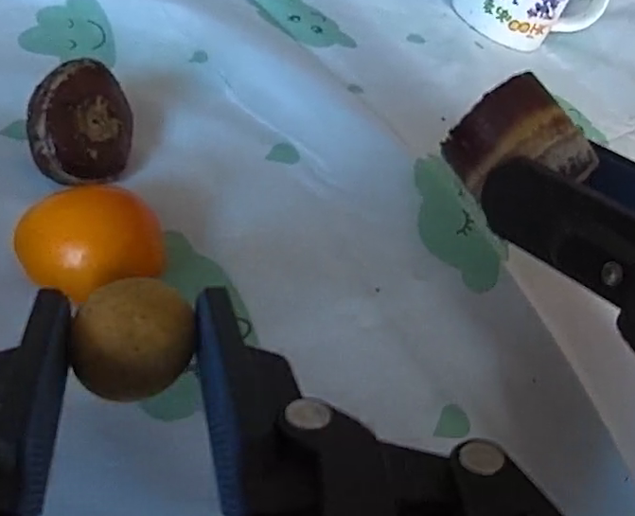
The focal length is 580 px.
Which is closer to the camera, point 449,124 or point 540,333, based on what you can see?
point 540,333

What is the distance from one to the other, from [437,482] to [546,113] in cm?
9.1

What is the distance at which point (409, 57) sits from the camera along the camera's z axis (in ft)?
0.997

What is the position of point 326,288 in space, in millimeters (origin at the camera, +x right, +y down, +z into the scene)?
(3, 10, 185)

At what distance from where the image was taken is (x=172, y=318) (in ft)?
0.357

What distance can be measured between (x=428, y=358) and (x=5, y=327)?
0.410 ft

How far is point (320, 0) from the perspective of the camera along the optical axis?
318mm

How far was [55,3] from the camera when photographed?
0.243 metres

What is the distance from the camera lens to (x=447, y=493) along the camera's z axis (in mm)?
77

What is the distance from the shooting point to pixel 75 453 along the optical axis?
0.415 feet

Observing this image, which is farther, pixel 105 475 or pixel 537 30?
pixel 537 30

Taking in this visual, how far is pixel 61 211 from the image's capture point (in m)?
0.137

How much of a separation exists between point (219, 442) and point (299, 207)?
0.409 ft

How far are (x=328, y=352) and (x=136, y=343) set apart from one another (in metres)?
0.077

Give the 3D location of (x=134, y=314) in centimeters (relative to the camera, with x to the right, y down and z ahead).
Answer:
(-3.4, 1.1, 10.5)

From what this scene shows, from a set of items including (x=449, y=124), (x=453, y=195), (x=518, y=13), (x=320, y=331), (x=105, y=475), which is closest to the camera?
(x=105, y=475)

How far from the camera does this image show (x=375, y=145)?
230 millimetres

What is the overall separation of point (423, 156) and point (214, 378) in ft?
0.546

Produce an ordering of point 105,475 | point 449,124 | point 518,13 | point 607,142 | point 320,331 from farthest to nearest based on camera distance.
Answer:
1. point 518,13
2. point 607,142
3. point 449,124
4. point 320,331
5. point 105,475

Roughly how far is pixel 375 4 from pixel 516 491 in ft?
1.069

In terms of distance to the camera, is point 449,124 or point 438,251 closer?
point 438,251

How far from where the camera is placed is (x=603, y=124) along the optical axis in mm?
333

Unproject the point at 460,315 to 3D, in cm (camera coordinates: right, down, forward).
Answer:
(4.9, 2.0, 19.3)
